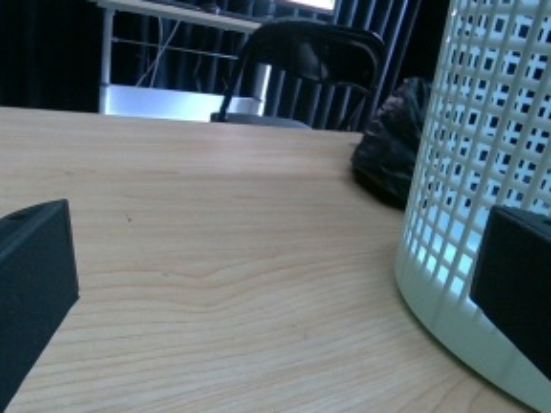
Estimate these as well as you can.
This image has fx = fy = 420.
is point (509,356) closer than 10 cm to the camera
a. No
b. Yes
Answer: a. No
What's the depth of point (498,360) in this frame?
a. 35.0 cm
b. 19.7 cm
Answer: b. 19.7 cm
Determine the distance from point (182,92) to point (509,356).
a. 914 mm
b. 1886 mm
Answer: b. 1886 mm
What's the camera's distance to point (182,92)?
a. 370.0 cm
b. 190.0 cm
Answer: b. 190.0 cm
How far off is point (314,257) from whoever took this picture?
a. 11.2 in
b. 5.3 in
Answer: a. 11.2 in
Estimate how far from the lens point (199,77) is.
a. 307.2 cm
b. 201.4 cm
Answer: b. 201.4 cm
